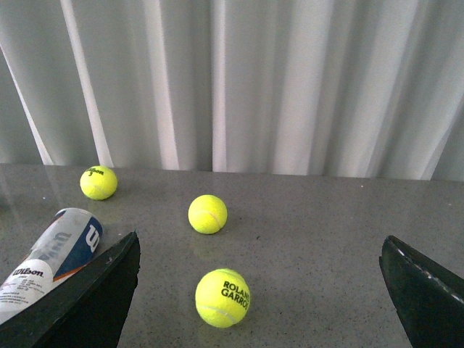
the depth at the can @ (65,248)? Round it. Use a full sentence.
In camera coordinates, the can @ (65,248) has a depth of 39 cm.
What lateral offset separates the can @ (65,248) from the gripper's fingertips? Round it. Use a full sentence.
The sideways correction needed to align the end effector with the can @ (65,248) is 24 cm left.
